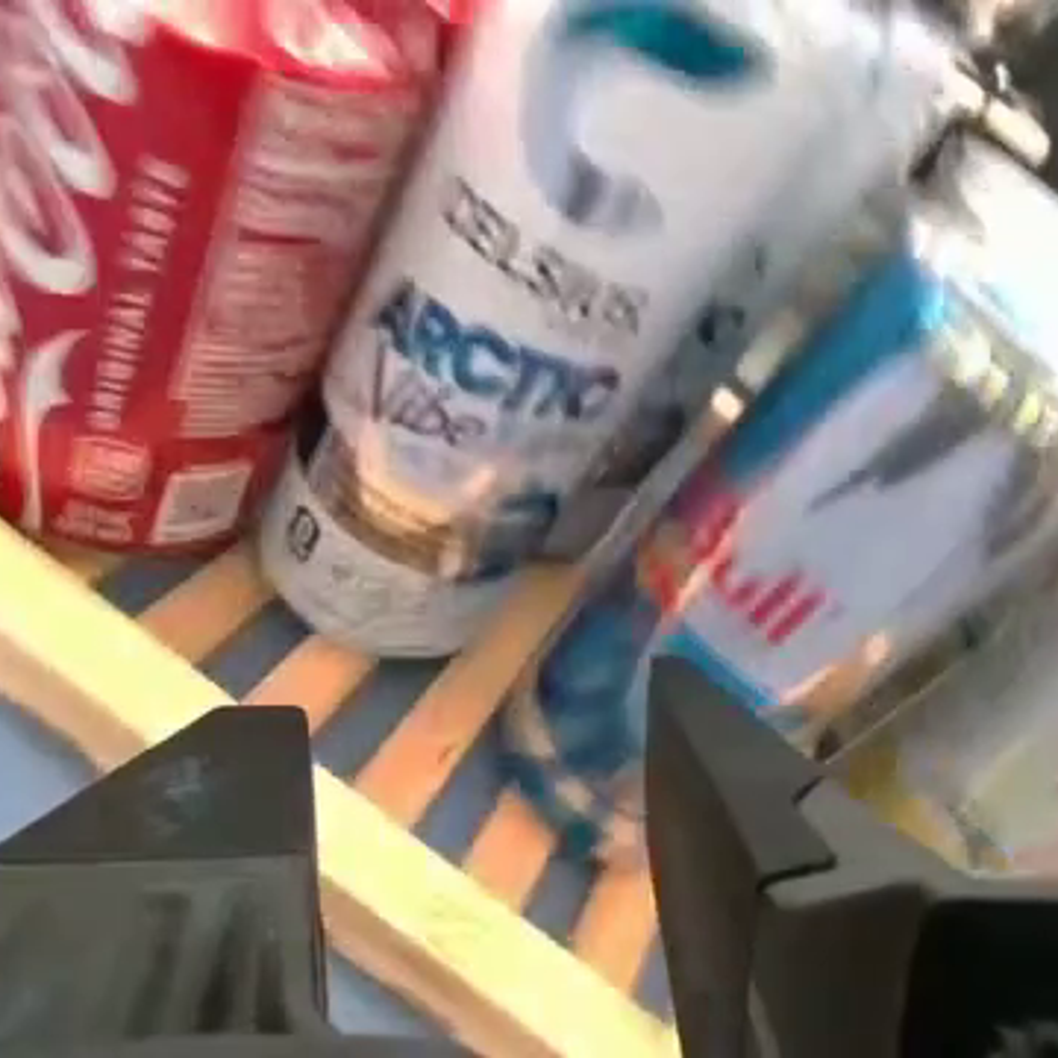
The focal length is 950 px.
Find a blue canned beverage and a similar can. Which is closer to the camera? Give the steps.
Blue canned beverage: pixel (877, 495), depth ~ 14.7 cm
Similar can: pixel (642, 116), depth ~ 12.7 cm
Comparison: 12.7 < 14.7
Closer: similar can
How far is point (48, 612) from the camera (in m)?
0.168
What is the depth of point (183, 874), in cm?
6.9
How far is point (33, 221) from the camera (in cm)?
14.7
